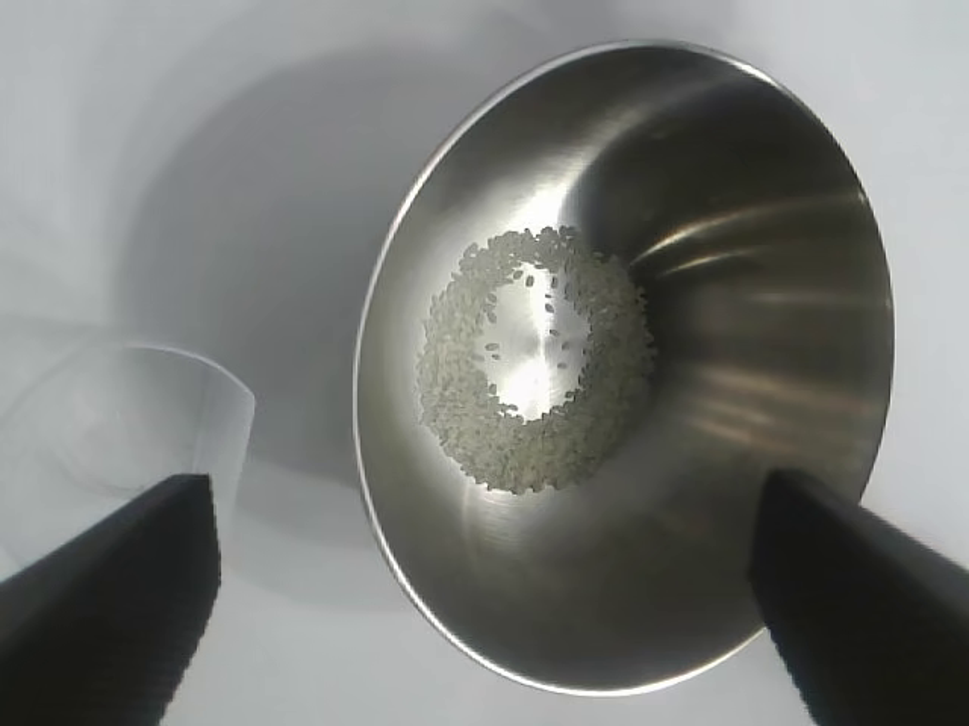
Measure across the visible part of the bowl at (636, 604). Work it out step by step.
Physical span ≈ 21.1 cm
Edges: (603, 694), (644, 45)
Apparent span = √((644 − 603)² + (694 − 45)²) = 650 px
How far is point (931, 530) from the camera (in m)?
0.44
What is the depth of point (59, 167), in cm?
27.4
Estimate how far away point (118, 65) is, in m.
0.28
